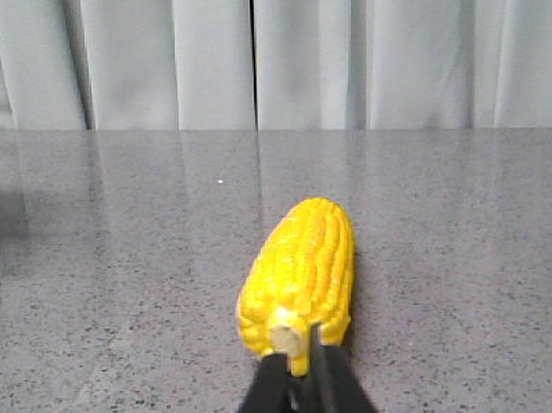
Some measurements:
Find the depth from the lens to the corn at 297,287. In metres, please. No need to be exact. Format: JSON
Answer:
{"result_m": 0.29}
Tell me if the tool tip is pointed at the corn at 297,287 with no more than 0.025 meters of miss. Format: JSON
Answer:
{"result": false}
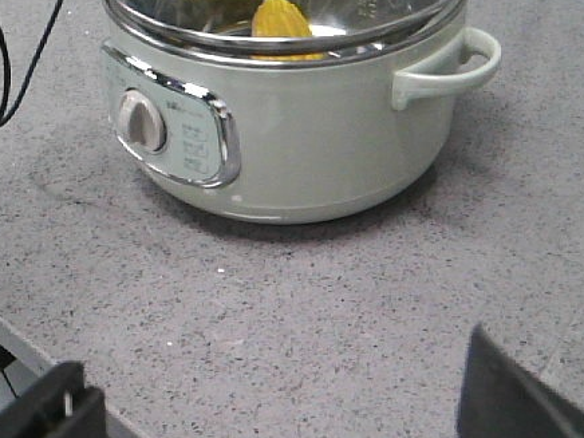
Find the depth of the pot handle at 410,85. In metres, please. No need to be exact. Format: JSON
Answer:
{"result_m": 0.37}
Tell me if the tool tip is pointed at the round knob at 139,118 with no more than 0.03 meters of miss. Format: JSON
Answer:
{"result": false}
